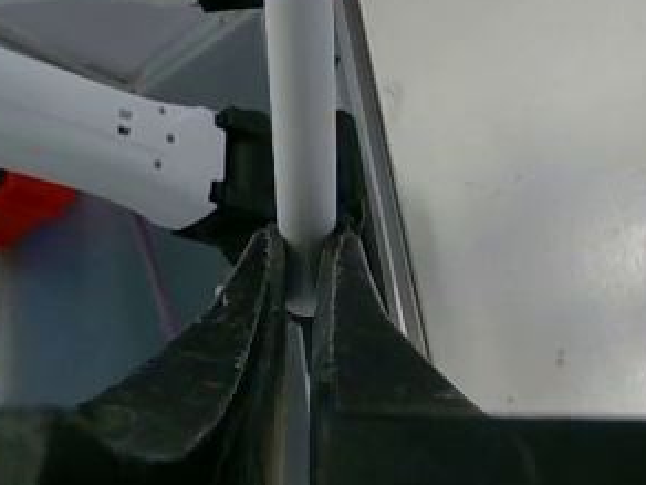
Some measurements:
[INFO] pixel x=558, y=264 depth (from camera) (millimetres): 527
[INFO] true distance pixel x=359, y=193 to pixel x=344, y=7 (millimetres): 181
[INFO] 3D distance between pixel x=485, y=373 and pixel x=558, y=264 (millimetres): 80
